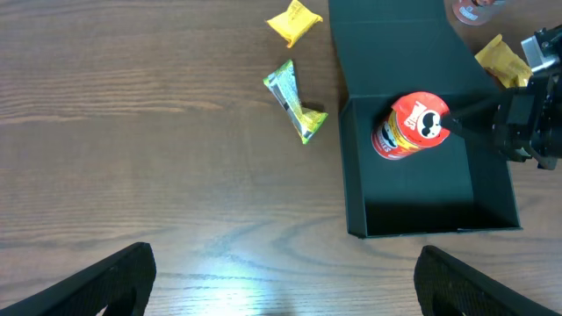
lateral delta fingertips to the yellow packet at (x=293, y=22)
[m] Return JSON. Positive means left. -> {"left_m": -0.016}
Which way, up or down in the wrist camera picture, should the jaws move so they point straight at the yellow packet at (x=293, y=22)? Return JSON. -> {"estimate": "up"}
For alignment with the red can at (x=410, y=132), is a left correction of the hand required? Return JSON. -> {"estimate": false}
How much does the wrist need to advance for the fingertips to be even with the yellow packet at (x=293, y=22) in m? Return JSON. -> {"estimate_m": 0.434}
What is the projected distance from the fingertips to the box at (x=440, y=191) along the approach direction in m? Return JSON. -> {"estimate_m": 0.295}
What is the remaining forward travel for the fingers to reach the red can at (x=410, y=132) in m? Return JSON. -> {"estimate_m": 0.254}
